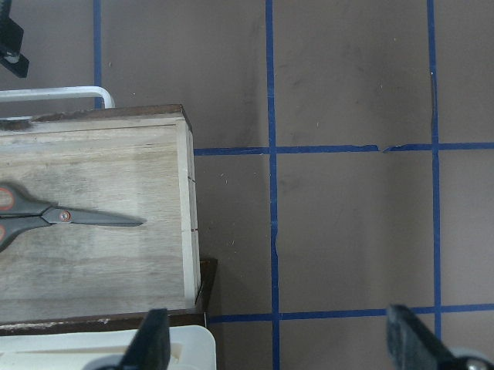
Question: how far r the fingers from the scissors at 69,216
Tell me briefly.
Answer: roughly 29.3 cm

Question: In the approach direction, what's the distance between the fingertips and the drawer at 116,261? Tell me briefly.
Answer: About 21.1 cm, forward only.

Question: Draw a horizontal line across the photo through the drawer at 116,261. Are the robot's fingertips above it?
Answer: No.

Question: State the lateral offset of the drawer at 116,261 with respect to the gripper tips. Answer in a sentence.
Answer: It's 15.3 cm to the left.

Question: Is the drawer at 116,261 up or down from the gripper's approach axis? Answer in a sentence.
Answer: It's down in the gripper's frame.

